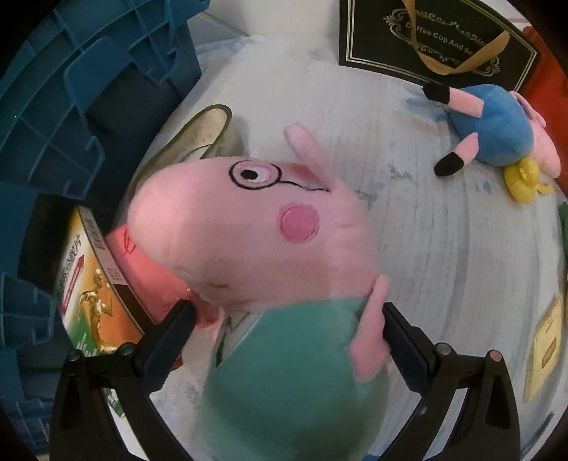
In camera coordinates, pixel (435, 183) has a depth of 6in.
From the viewpoint of this photo, pixel (166, 365) is 3in away.
In camera coordinates, pixel (244, 282) has a depth of 3in.
